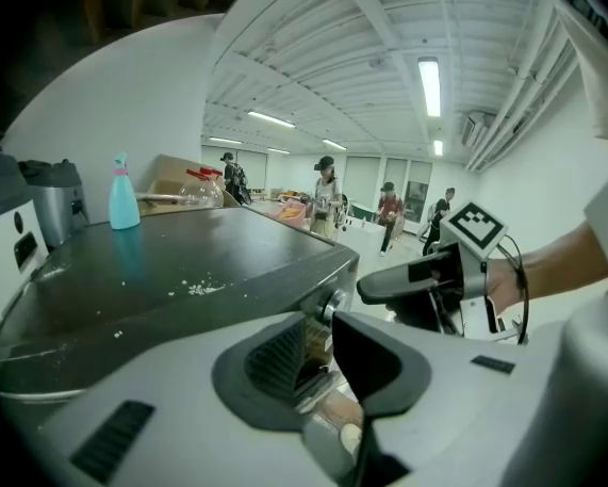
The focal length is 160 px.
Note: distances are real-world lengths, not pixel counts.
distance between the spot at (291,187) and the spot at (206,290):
20.2 feet
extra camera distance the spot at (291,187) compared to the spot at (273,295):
18.8 feet
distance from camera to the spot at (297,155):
18.2 feet
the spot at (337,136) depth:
14.2 feet
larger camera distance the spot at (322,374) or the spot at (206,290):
The spot at (322,374)
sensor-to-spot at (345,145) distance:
15.9 feet
